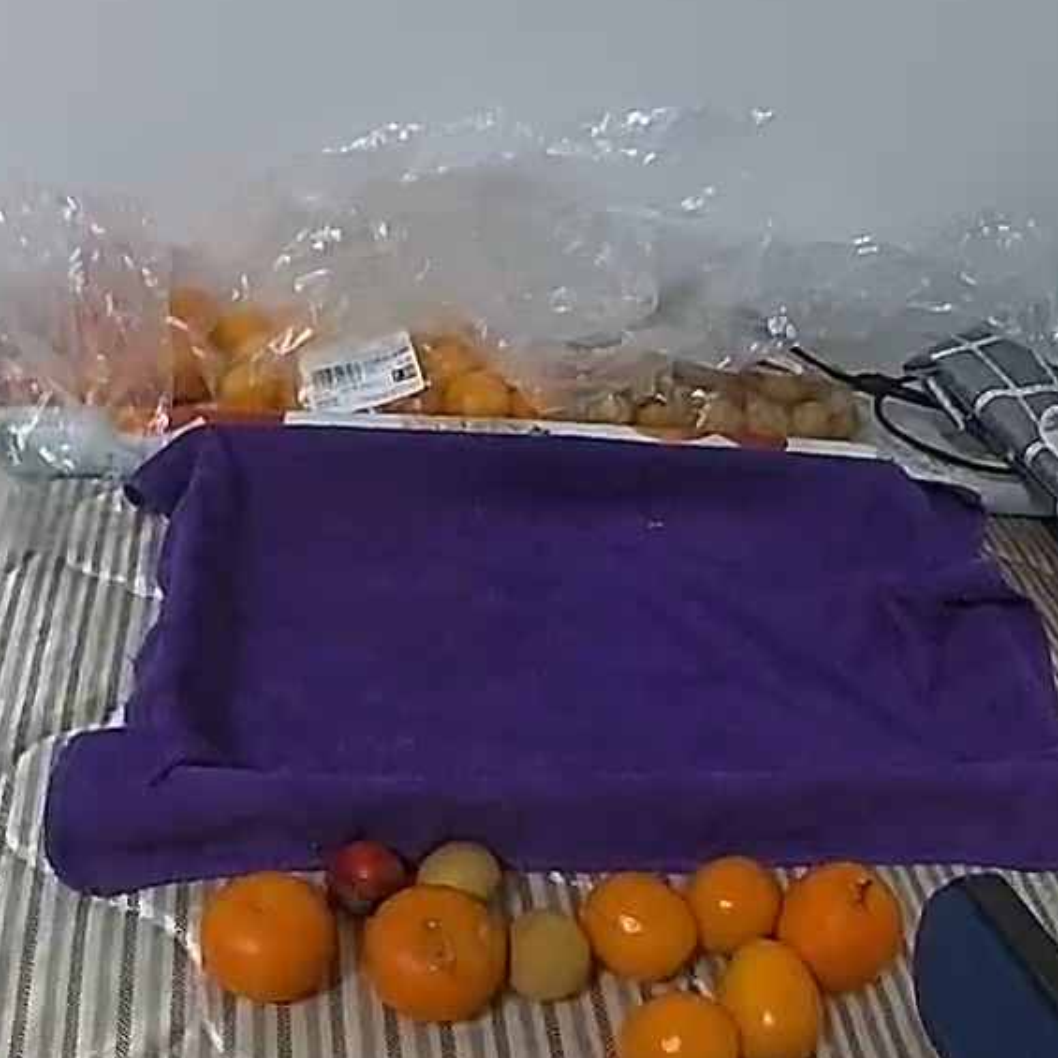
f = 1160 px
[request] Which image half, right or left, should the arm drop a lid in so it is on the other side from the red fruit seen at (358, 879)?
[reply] right
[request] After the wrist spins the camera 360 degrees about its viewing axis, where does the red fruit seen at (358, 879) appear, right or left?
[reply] left
